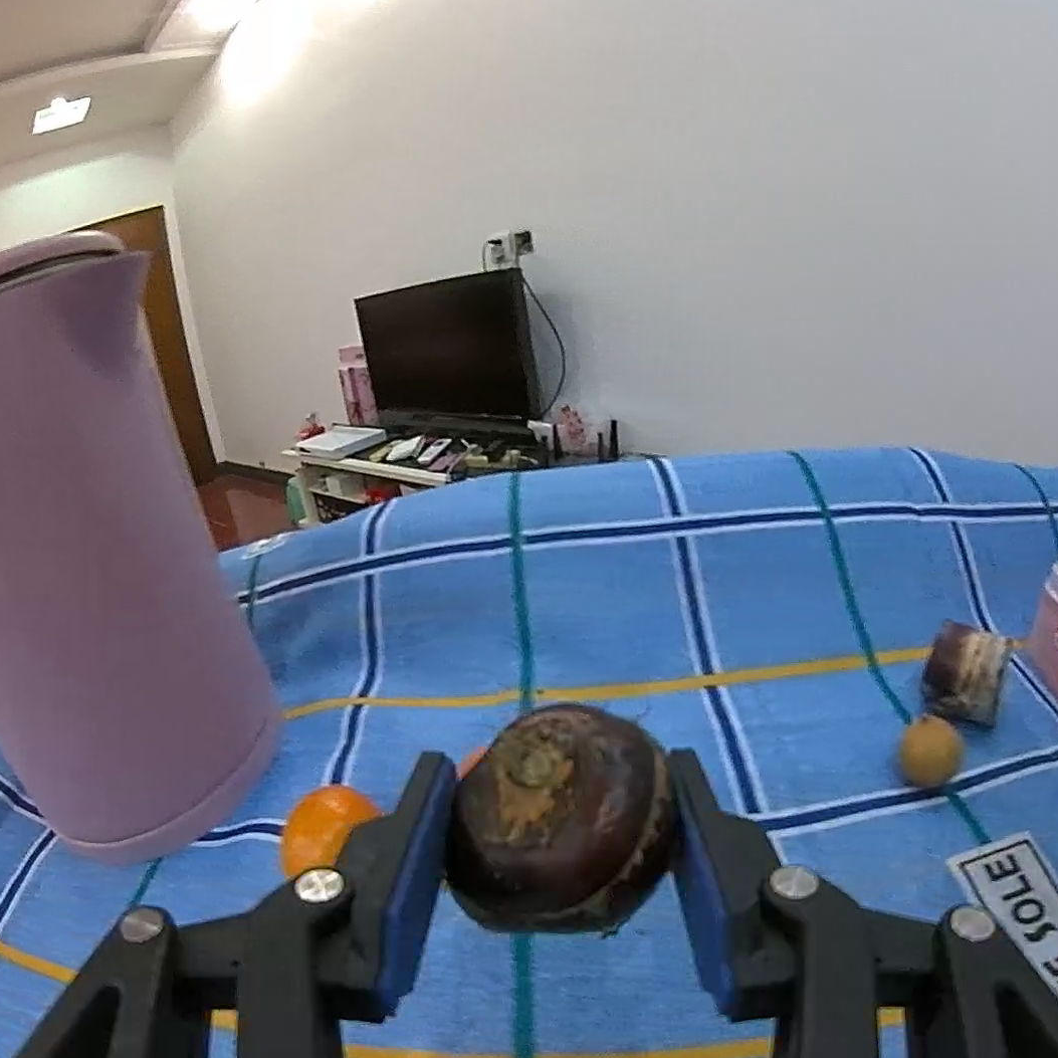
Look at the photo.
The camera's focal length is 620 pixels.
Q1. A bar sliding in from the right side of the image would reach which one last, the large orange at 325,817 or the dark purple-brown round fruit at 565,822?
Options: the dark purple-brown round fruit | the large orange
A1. the large orange

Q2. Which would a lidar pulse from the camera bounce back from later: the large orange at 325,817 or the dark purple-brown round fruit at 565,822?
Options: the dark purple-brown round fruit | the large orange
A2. the large orange

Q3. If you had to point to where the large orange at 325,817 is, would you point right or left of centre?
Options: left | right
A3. left

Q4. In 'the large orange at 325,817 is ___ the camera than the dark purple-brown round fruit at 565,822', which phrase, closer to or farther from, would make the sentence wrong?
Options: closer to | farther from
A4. closer to

